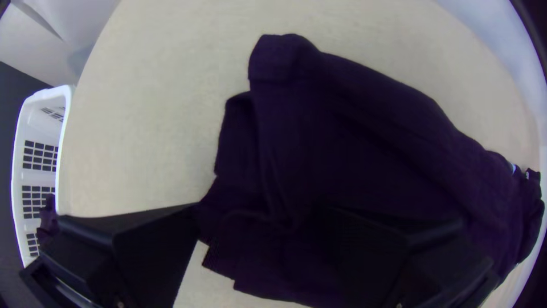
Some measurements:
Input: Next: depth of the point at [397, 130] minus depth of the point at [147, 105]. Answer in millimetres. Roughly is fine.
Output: about -27 millimeters
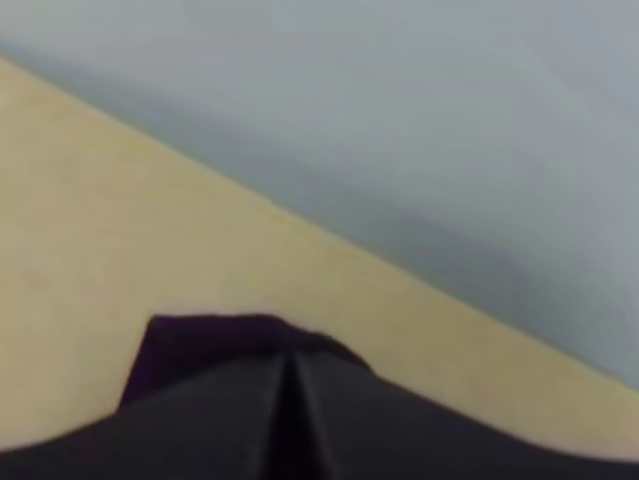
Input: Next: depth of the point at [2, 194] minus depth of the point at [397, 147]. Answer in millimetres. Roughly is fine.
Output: about -35 millimeters
